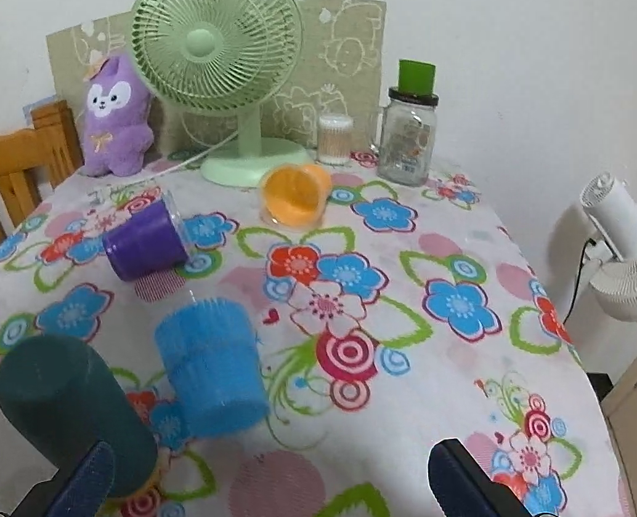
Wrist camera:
> Which has more distance from the camera: the surface at (345, 20) or the surface at (82, 458)?
The surface at (345, 20).
> What's the camera depth reading for the surface at (501, 60)?
56.5 cm.
> the depth at the surface at (514, 149)?
66.0 cm.
> distance camera the surface at (500, 124)
63.6 cm.
> Report the point-to-point distance between the surface at (210, 286) and the surface at (501, 60).
62.9 cm.
> What's the z-distance of the surface at (210, 286) from the camera?
34.6 cm.
